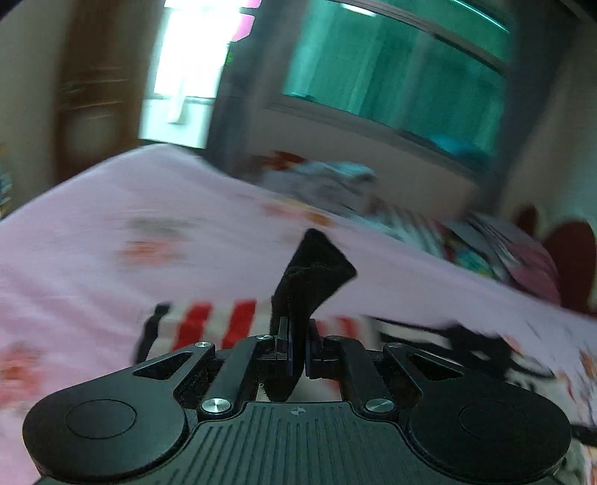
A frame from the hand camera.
1. Find the depth of the spot at pixel [482, 103]. Roughly is fine. Reply in plain English.
Looks like 153cm.
2. Give me the range from the camera to the spot at pixel [502, 426]. Roughly is fine. Reply in plain English.
Somewhere near 4cm.
3. From where the camera stands, is the spot at pixel [277, 75] or the spot at pixel [178, 251] closer? Reply in plain English.
The spot at pixel [178, 251] is closest.
